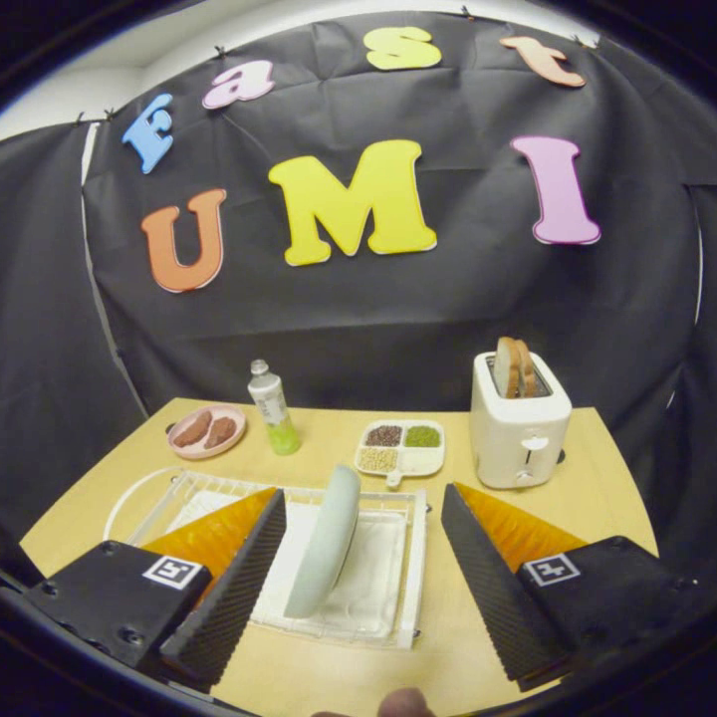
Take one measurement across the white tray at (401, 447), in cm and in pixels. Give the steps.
Real span ≈ 16.7 cm
Edges: (357, 450), (445, 450)
Span in the image = 445 - 357 = 88 px
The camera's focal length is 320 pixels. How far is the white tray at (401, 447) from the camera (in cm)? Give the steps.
Depth = focal length × real span / span in the image = 320 × 16.7 / 88 = 60.7 cm
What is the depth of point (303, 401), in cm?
86.4
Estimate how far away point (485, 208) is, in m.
0.58
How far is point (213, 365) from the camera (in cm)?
85.5
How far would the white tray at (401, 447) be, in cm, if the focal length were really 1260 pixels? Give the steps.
Depth = focal length × real span / span in the image = 1260 × 16.7 / 88 = 239.1 cm
